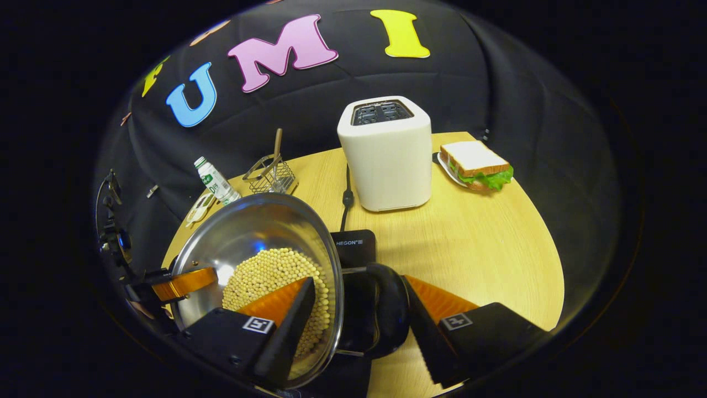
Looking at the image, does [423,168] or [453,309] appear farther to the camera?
[423,168]

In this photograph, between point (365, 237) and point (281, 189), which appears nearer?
point (365, 237)

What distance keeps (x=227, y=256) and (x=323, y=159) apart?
0.405 metres

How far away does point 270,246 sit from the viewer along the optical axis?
8.71 inches

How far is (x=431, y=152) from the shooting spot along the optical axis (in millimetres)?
208

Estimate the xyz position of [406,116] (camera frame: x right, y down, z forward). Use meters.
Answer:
(0.076, -0.144, 0.221)

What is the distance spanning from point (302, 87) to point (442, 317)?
69.9 centimetres

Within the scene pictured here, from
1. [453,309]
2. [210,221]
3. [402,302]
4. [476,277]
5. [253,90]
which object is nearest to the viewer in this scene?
[453,309]

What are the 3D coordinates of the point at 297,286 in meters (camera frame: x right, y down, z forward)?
(-0.046, 0.075, 0.123)

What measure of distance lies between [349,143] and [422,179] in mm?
116

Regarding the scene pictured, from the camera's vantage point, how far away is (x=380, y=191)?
0.252 metres

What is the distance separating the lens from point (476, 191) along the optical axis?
26.4cm

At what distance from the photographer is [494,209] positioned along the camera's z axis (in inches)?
8.93

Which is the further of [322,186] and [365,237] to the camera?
[322,186]

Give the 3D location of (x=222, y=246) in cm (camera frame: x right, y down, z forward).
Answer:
(-20.3, 7.5, 20.9)

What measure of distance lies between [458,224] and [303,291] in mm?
233

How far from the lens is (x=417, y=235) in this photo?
9.62 inches

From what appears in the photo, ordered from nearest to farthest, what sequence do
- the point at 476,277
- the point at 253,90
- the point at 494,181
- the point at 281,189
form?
the point at 476,277 → the point at 494,181 → the point at 281,189 → the point at 253,90

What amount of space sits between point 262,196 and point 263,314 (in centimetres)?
16.3

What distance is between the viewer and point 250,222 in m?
0.215

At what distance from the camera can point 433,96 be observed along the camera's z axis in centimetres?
48.4

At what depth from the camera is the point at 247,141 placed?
0.616 m

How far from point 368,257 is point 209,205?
2.159 feet
